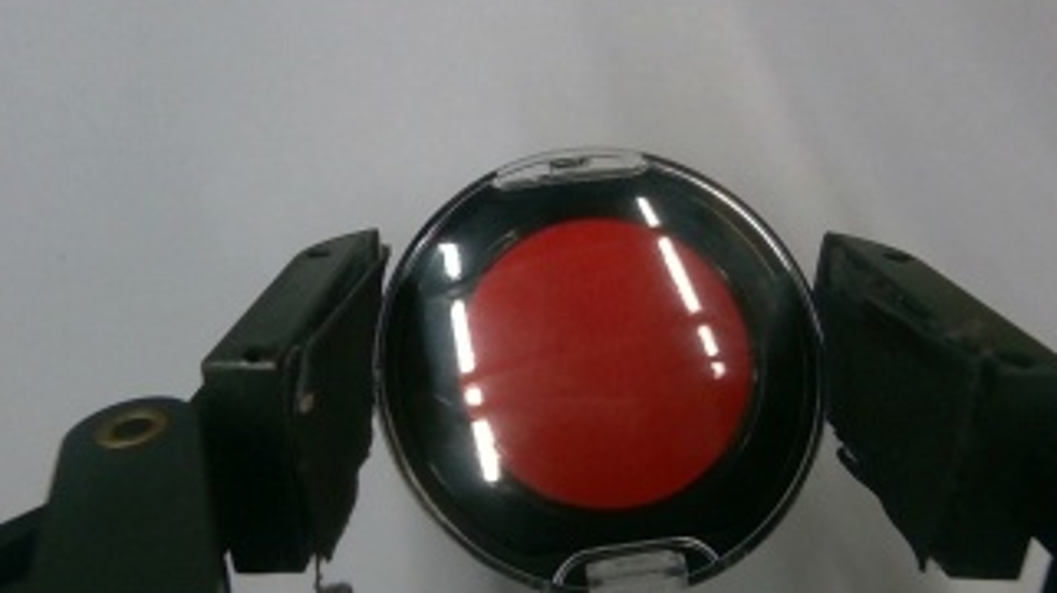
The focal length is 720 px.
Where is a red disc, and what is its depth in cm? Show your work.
Location: (607, 367)
Edge pixels: (461, 376), (750, 350)
Apparent size = √((750 − 461)² + (376 − 350)²) = 290 px
Actual size ≈ 3.3 cm
Distance from the camera = focal length × actual size ÷ apparent size = 720 × 3.3 ÷ 290 = 8.2 cm
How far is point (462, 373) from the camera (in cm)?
8.3
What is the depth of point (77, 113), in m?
0.184
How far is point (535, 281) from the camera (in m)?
0.086
